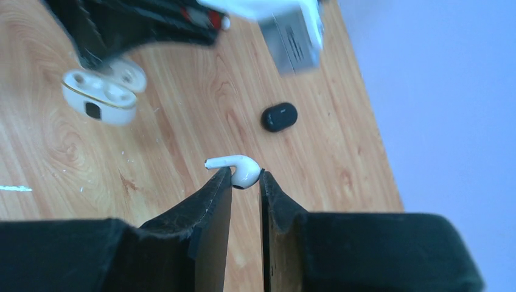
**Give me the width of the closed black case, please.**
About 39 mm.

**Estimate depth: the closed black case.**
About 394 mm.

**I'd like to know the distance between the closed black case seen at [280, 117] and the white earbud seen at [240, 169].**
About 264 mm.

